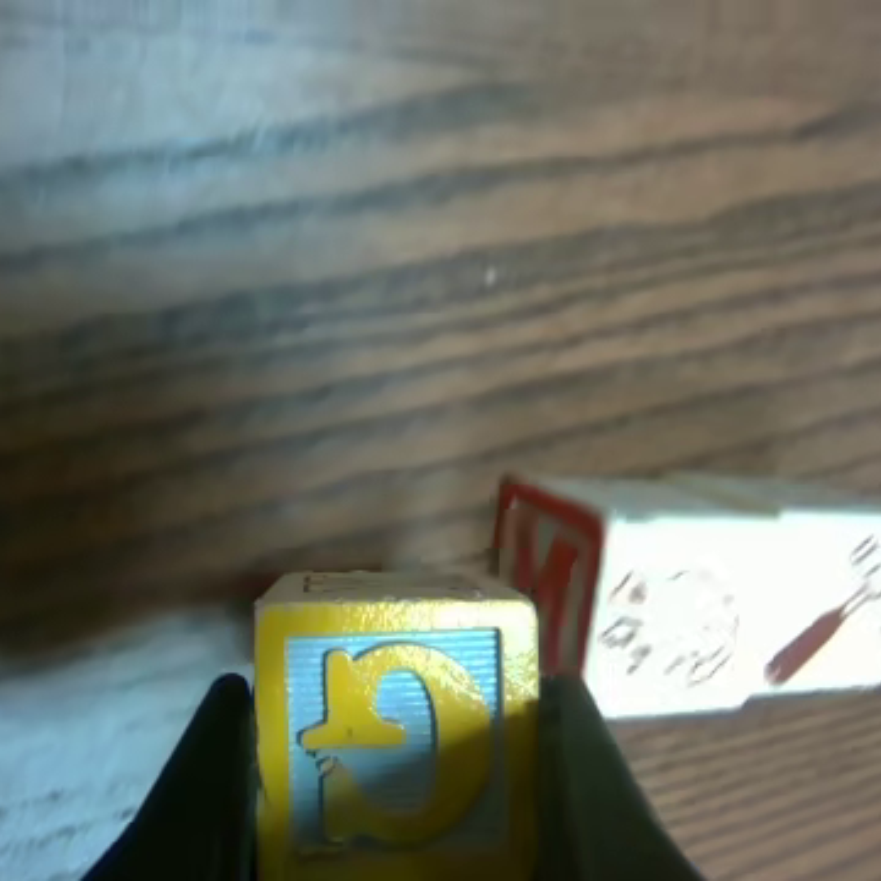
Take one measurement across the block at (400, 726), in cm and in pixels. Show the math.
Real size ~ 2.7 cm
Endpoints: (258, 726), (534, 726)
Apparent size = 534 - 258 = 276 px
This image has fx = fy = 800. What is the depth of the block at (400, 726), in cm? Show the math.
Distance = focal length * real size / apparent size = 800 * 2.7 / 276 = 7.8 cm
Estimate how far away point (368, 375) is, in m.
0.122
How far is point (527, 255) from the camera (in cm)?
12.7
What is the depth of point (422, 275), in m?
0.122
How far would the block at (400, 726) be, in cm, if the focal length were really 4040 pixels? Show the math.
Distance = focal length * real size / apparent size = 4040 * 2.7 / 276 = 39.5 cm
